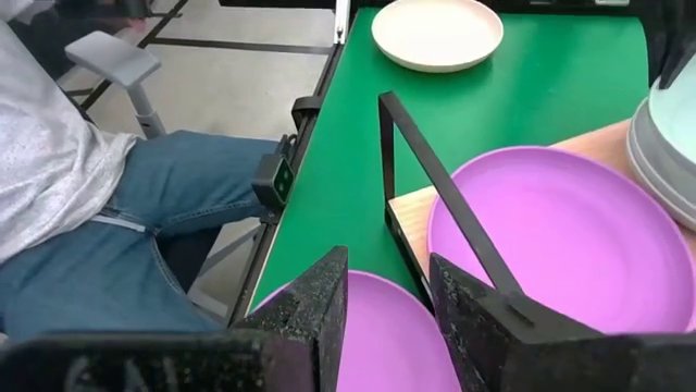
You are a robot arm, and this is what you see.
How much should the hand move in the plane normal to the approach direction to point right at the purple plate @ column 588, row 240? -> Right: 200 millimetres, then down: 87 millimetres
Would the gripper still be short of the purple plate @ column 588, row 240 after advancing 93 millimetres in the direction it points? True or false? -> True
